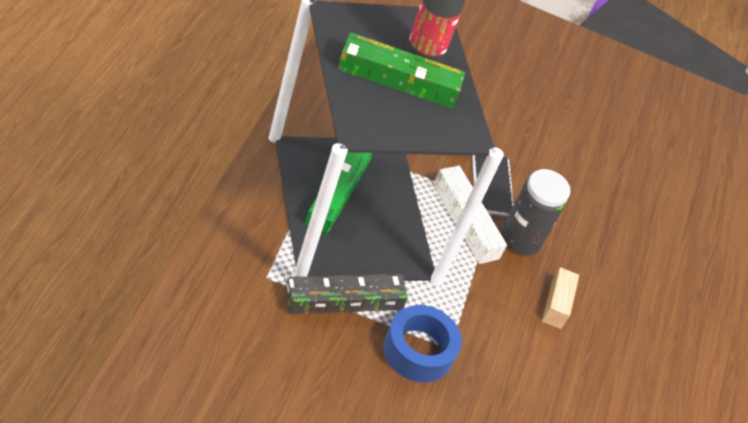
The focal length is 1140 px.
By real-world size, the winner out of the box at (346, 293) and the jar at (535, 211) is the box.
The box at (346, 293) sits 1.8 metres from the camera.
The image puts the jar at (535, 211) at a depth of 1.9 metres.
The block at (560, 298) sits 1.9 metres from the camera.
